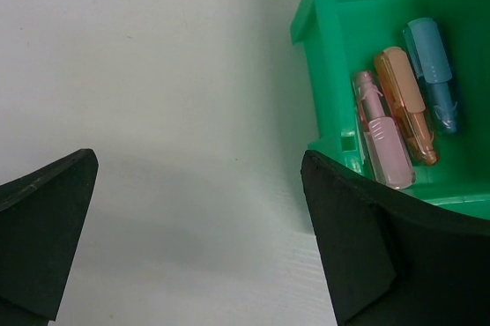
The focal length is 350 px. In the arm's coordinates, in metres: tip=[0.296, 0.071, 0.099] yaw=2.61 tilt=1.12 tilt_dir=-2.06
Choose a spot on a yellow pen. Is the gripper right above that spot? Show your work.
Yellow pen: at (397, 78)
Spot straight below the gripper: (213, 173)
Gap right in the picture: about 0.128 m
Gap up in the picture: about 0.062 m
Picture right, in the arm's axes = (cos(yaw), sin(yaw)) = (cos(2.61), sin(2.61)) = (-0.862, 0.507)
Picture up, in the arm's axes = (-sin(yaw), cos(yaw)) = (-0.507, -0.862)
Move = gap right * picture right + gap up * picture up = 0.128 * (-0.862, 0.507) + 0.062 * (-0.507, -0.862) = (-0.142, 0.011) m
Target = tip + move = (0.296, 0.071) + (-0.142, 0.011) = (0.154, 0.082) m
Distance to move = sqrt((-0.142)^2 + 0.011^2) = 0.142 m
Lined up (within 0.02 m)? 0.142 >= 0.02, so no
